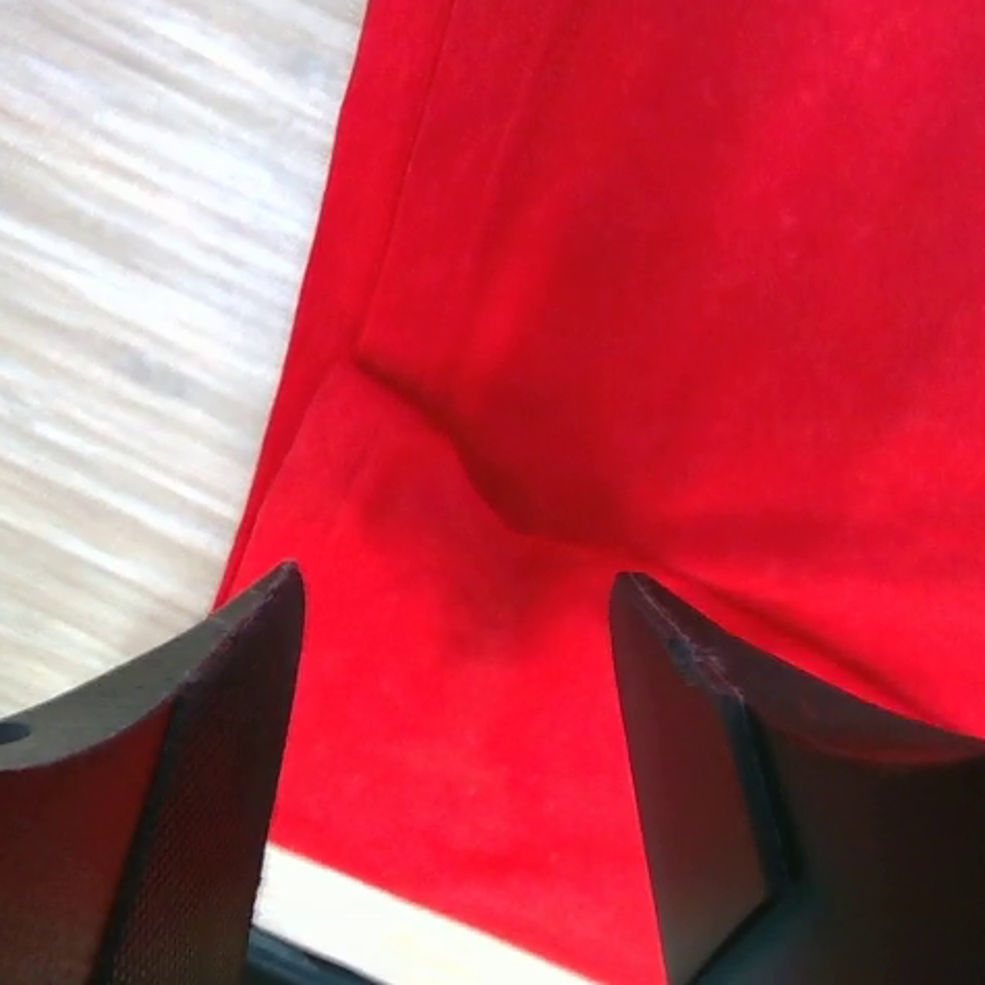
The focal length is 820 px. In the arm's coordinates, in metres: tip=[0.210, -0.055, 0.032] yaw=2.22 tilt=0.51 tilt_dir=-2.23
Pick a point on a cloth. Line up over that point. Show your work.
Cloth: at (735, 295)
Going straight down, the gripper lands at: (480, 535)
Error right in the picture: about 0.046 m
Error up in the picture: about 0.051 m
Picture right, in the arm's axes = (cos(yaw), sin(yaw)) = (cos(2.22), sin(2.22)) = (-0.605, 0.797)
Picture up, in the arm's axes = (-sin(yaw), cos(yaw)) = (-0.797, -0.605)
Move = error right * picture right + error up * picture up = 0.046 * (-0.605, 0.797) + 0.051 * (-0.797, -0.605) = (-0.068, 0.006) m
Goal = tip + move = (0.210, -0.055) + (-0.068, 0.006) = (0.142, -0.049) m
Distance to move = sqrt((-0.068)^2 + 0.006^2) = 0.068 m
Lined up before the move (within 0.02 m)? 0.068 >= 0.02, so no
